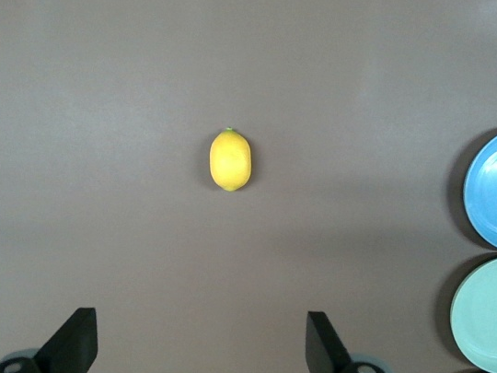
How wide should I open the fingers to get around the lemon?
5.8 centimeters
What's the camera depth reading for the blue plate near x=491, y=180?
54.2 centimeters
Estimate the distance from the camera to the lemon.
50.9 centimeters
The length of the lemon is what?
9.3 centimeters
